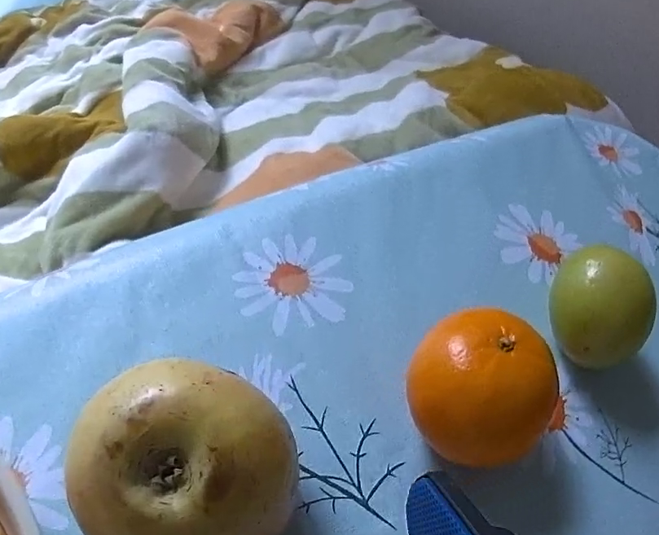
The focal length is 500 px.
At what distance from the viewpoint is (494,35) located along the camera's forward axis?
0.939 meters

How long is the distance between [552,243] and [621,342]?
0.088 m

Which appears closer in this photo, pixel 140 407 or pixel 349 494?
pixel 140 407

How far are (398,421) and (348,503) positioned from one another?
3.9 centimetres

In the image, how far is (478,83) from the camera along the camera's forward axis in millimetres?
589

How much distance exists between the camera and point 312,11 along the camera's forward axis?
83.9 centimetres

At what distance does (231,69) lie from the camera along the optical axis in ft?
2.337

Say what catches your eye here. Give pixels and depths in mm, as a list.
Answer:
- yellow pomegranate (182, 470): 116 mm

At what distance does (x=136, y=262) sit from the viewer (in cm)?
22.7

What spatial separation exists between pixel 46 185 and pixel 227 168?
0.212 meters

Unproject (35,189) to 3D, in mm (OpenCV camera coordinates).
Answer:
(-331, -100, 504)

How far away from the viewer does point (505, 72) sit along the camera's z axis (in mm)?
579

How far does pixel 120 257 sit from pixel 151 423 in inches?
5.28

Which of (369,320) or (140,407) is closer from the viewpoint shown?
(140,407)

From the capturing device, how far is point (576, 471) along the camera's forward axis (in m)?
0.187

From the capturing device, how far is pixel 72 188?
1.378 feet

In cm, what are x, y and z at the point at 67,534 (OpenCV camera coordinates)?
(-9.0, 9.6, 14.3)

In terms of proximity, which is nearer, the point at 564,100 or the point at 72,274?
the point at 72,274
